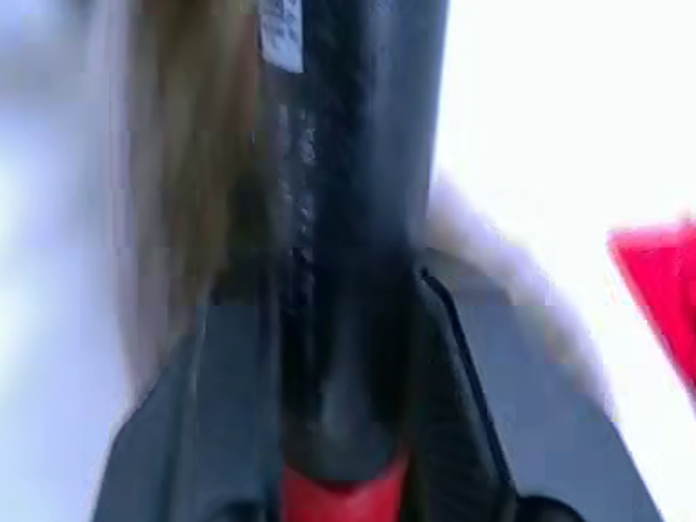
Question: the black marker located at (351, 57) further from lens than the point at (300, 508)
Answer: no

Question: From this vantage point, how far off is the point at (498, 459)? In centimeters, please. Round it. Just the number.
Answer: 6

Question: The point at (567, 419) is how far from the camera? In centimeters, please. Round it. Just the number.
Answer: 7

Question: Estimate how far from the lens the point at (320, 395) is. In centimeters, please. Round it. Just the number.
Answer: 9

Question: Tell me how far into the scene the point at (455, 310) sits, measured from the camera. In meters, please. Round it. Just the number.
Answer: 0.08

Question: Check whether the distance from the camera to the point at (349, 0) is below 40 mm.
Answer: no

